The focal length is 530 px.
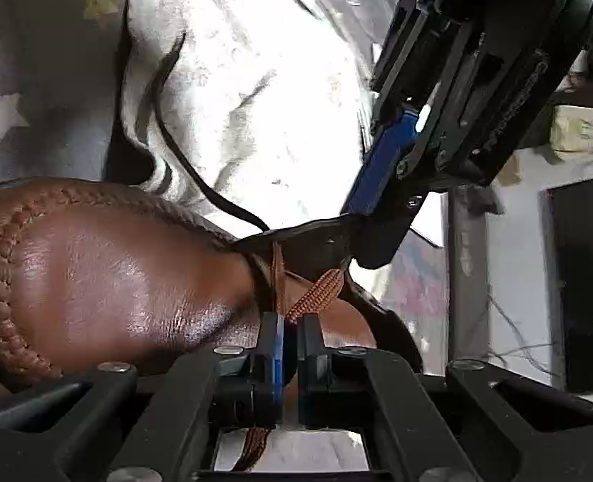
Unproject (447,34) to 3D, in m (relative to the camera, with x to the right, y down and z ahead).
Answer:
(0.061, -0.081, 0.194)

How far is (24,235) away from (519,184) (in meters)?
2.753

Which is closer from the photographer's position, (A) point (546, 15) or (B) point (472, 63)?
(A) point (546, 15)

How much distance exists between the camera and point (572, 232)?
7.494 ft

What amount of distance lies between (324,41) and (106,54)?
25.8 centimetres

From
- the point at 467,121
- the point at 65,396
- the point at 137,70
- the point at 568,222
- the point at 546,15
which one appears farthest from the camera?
the point at 568,222

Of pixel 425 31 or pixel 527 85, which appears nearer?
pixel 527 85

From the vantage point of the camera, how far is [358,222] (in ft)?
0.678

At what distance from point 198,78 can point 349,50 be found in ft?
0.801

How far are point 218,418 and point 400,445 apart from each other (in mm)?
40

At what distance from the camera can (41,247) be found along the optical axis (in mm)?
141

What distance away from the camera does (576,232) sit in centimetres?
227.8

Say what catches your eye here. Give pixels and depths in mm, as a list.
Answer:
- brown shoelace (312, 295): 194 mm

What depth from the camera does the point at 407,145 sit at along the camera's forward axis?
20.1cm

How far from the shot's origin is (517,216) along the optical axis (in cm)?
251.7

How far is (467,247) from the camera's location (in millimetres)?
2241

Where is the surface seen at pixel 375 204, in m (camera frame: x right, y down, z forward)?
(0.030, -0.014, 0.202)

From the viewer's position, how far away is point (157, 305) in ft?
0.559
